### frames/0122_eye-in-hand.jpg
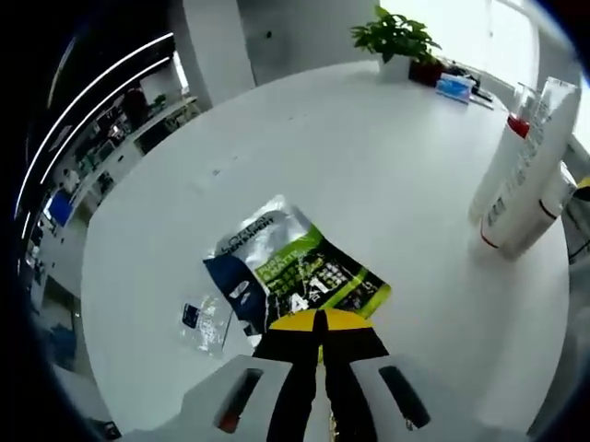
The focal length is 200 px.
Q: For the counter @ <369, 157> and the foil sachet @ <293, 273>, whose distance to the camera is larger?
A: The counter is the more distant one.
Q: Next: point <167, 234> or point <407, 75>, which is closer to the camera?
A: Point <167, 234> is in front.
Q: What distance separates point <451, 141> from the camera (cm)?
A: Approximately 27.5 cm.
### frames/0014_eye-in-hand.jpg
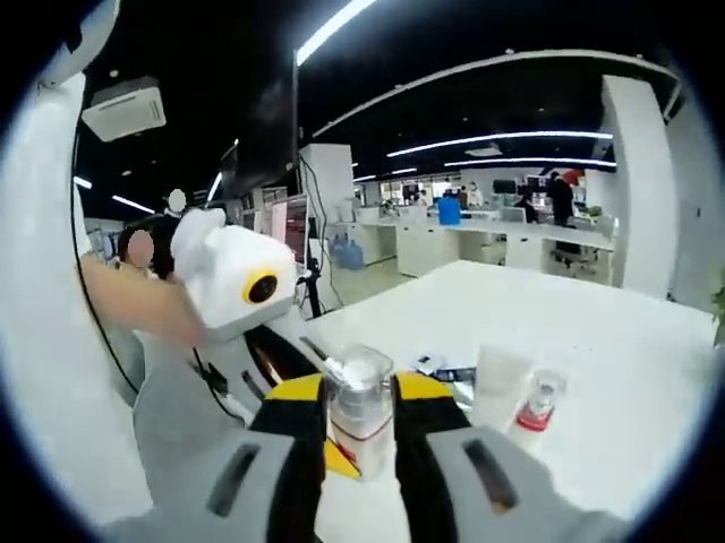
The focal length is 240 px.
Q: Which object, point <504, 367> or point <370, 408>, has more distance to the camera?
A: The farther one is point <504, 367>.
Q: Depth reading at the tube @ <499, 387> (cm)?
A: Close to 18.3 cm.
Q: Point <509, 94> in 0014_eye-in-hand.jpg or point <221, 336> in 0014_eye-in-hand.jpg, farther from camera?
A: Looks like point <509, 94> in 0014_eye-in-hand.jpg.
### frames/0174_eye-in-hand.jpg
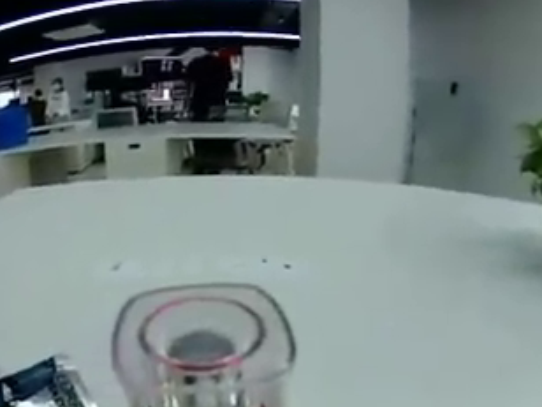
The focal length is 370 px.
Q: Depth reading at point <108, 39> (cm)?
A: 510.5 cm or so.
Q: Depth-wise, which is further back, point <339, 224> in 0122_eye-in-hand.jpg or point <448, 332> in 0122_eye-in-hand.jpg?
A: That would be point <339, 224> in 0122_eye-in-hand.jpg.
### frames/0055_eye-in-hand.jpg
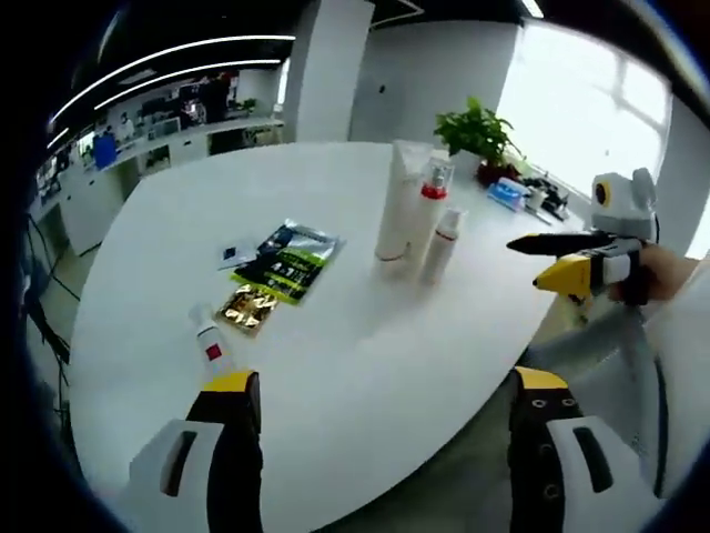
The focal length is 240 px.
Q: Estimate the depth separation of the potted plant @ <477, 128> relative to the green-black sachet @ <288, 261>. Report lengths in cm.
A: The potted plant @ <477, 128> sits 47.1 cm further back.
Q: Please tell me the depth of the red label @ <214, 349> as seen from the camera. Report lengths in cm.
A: 17.2 cm from the camera.
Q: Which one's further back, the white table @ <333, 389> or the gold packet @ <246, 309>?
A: The gold packet is the farther one.
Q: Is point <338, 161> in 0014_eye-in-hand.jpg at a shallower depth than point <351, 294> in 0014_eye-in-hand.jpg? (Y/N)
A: N
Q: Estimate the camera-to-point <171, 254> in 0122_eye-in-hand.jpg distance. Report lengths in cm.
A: Looks like 20.3 cm.
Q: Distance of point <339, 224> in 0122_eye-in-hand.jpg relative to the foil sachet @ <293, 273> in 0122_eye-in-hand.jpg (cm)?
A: That's roughly 6.7 cm.
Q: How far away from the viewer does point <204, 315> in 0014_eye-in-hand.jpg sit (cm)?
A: Estimated at 11.8 cm.
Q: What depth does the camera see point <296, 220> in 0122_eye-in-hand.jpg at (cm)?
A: Around 20.5 cm.
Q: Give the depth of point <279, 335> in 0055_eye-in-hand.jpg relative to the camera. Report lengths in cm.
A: Approximately 23.2 cm.
